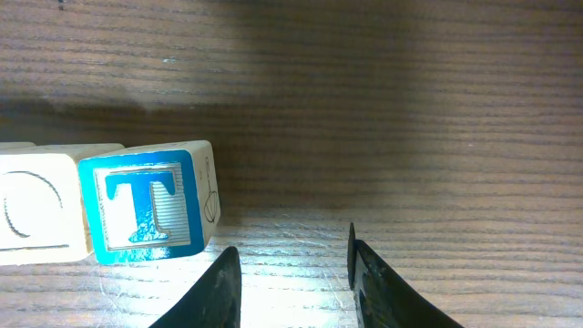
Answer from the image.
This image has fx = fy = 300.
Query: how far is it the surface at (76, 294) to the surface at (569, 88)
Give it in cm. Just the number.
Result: 20.8
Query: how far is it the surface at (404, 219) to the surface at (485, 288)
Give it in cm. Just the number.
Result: 4.9
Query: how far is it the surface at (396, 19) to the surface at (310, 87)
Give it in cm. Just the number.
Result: 4.0
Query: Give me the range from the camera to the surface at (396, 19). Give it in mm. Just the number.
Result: 106
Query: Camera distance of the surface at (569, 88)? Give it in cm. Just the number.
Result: 11.5
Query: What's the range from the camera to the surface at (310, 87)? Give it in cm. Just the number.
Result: 10.8
